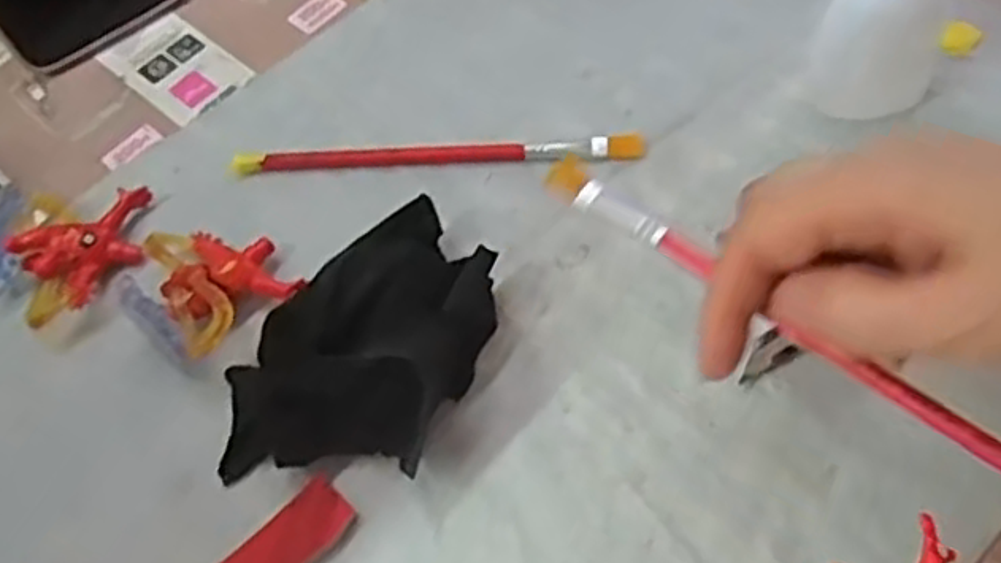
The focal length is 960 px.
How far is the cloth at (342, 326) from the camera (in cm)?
30.6
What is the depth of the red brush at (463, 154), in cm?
36.6
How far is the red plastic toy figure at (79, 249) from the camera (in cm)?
34.4
